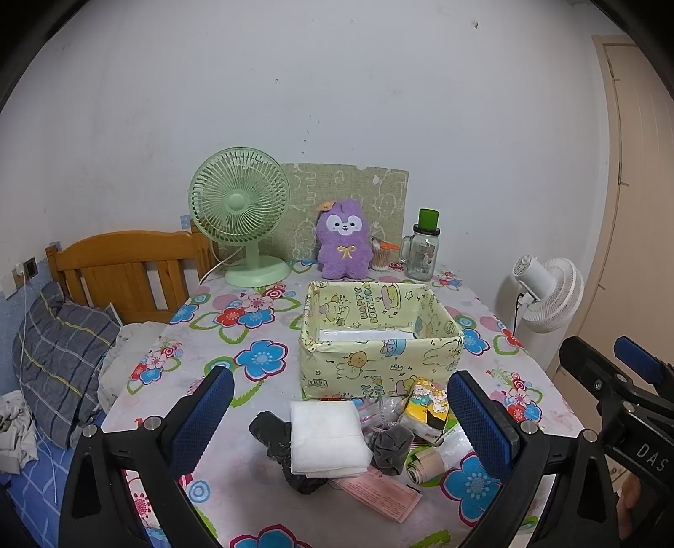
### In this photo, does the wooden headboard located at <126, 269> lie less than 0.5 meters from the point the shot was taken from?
no

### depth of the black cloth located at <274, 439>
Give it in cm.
approximately 22.8 centimeters

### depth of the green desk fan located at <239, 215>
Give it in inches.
approximately 18.8 inches

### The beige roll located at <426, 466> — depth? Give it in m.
approximately 0.217 meters

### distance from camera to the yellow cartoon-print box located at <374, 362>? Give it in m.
approximately 0.283 meters

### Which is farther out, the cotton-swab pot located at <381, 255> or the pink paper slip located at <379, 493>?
the cotton-swab pot

